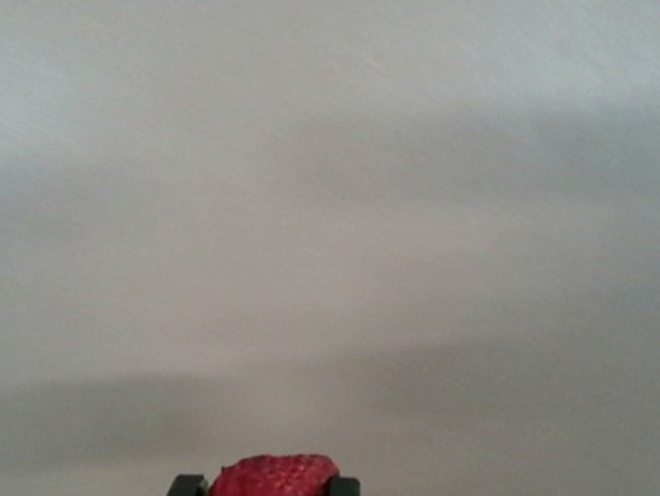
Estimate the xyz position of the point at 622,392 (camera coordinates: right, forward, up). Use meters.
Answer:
(0.118, 0.252, -0.059)

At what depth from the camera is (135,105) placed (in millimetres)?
215

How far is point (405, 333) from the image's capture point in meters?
0.239

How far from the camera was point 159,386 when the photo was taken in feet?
0.765

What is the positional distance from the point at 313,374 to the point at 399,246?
0.194 ft

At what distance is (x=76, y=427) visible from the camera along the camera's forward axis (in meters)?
0.233

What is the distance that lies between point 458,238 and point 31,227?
15.5 cm

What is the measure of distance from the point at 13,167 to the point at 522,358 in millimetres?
202

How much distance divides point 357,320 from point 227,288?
5.0 centimetres

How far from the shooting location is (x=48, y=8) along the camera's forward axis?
0.207 metres

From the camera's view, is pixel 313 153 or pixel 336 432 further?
pixel 336 432

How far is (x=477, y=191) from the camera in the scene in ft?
0.760

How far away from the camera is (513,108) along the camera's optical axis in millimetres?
227

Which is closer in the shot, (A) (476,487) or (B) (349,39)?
(B) (349,39)

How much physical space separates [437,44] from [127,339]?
0.503ft

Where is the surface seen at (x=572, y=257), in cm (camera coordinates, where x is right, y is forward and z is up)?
(9.2, 24.0, -0.4)

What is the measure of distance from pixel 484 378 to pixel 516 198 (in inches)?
2.79

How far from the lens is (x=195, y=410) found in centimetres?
23.6

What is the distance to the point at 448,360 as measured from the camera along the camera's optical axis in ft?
0.795

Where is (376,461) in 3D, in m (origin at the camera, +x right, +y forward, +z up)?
(0.019, 0.248, -0.087)
